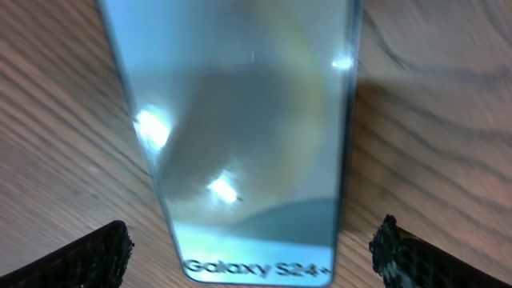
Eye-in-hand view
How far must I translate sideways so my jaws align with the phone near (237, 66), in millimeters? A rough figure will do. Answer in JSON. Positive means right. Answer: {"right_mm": -5}
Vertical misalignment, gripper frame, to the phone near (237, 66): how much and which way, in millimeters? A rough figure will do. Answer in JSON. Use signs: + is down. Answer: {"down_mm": -58}
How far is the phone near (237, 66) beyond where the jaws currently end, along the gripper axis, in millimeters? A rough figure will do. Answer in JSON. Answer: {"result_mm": 11}
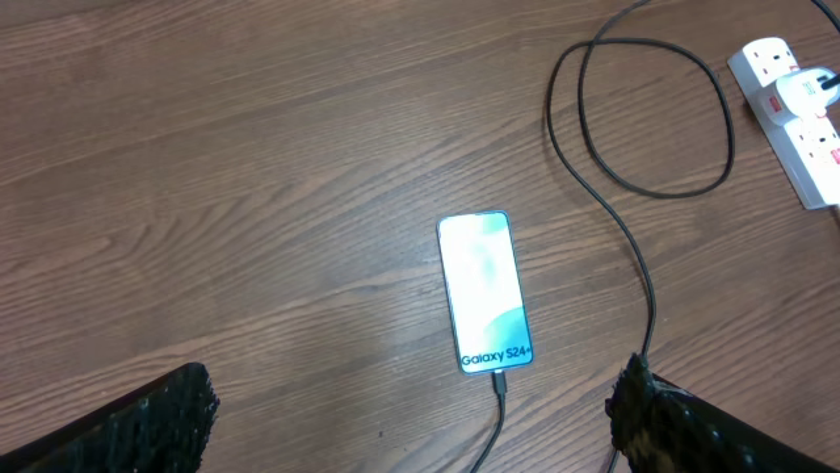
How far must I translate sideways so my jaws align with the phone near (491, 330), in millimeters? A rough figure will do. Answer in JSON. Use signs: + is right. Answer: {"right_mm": 70}
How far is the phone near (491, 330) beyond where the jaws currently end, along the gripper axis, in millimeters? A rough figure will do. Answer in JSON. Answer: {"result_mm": 272}
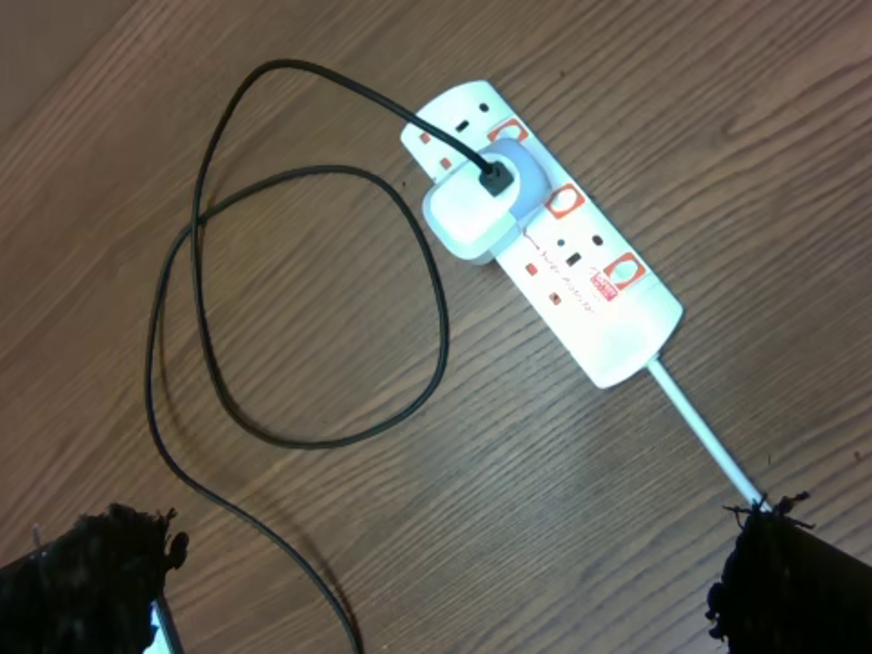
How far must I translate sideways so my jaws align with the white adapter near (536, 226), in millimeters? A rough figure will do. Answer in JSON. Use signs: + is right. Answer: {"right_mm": 47}
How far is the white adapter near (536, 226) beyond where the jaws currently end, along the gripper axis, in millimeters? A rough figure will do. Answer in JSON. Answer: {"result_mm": 267}
